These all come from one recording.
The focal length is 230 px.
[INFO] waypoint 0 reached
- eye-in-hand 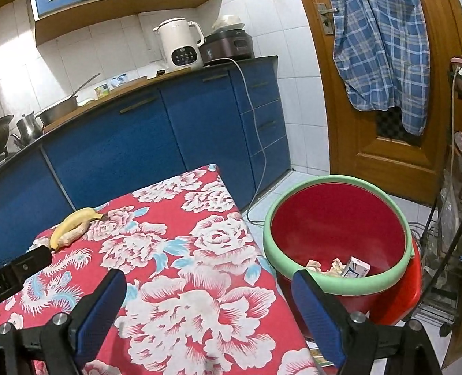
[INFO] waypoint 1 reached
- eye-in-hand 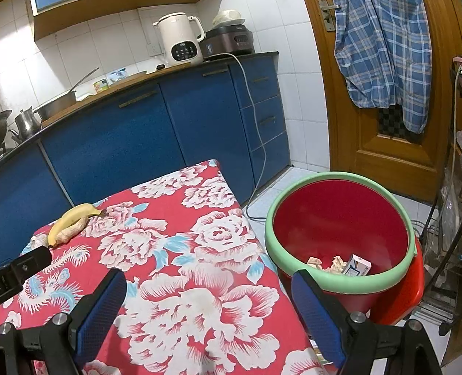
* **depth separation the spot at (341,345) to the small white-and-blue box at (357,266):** 32.9cm
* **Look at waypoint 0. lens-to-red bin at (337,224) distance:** 42.7cm
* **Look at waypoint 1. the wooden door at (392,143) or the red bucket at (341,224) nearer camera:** the red bucket
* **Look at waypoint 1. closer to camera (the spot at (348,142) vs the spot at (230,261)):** the spot at (230,261)
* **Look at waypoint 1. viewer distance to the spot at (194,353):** 16.5cm
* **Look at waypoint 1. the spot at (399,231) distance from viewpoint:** 29.0cm
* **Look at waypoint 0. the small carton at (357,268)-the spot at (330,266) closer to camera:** the small carton at (357,268)
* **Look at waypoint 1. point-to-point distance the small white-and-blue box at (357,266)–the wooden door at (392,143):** 89.2cm
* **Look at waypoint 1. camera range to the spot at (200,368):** 15.1cm
